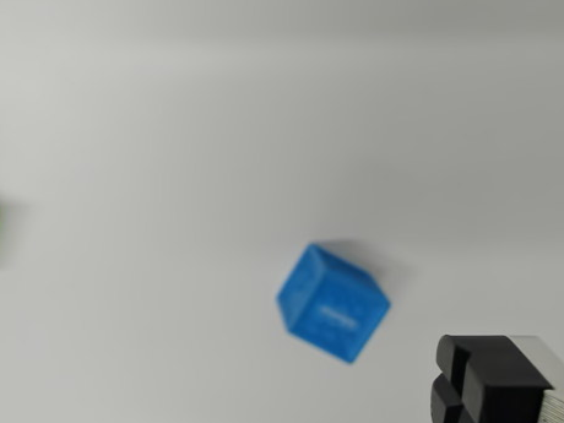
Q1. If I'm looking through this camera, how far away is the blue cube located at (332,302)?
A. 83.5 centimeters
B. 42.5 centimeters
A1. B.

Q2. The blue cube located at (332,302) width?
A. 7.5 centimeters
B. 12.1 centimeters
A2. A.

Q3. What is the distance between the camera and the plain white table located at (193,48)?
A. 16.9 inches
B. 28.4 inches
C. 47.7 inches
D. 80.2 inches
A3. A.

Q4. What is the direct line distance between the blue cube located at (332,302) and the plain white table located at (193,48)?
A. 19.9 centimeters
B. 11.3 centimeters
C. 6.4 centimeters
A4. A.

